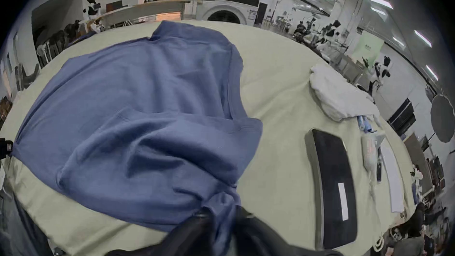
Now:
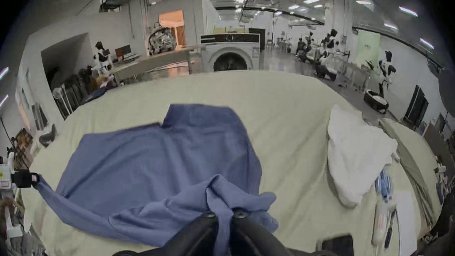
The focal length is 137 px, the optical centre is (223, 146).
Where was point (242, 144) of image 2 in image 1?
[228, 49]
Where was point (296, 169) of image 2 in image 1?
[280, 76]
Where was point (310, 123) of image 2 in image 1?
[295, 60]
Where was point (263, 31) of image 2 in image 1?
[265, 5]
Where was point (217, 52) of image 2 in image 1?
[213, 8]
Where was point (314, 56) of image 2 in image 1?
[311, 40]
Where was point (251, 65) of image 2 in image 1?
[246, 24]
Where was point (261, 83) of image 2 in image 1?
[252, 31]
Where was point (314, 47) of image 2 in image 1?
[313, 32]
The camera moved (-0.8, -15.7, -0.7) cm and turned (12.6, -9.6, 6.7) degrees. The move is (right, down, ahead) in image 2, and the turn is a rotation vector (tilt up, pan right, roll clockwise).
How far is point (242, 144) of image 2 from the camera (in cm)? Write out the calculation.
In image 1: (228, 49)
Lens distortion: too large to triangulate
Depth ≈ 31.0 cm
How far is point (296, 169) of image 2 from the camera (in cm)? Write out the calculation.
In image 1: (280, 76)
Lens distortion: too large to triangulate
Depth ≈ 26.5 cm
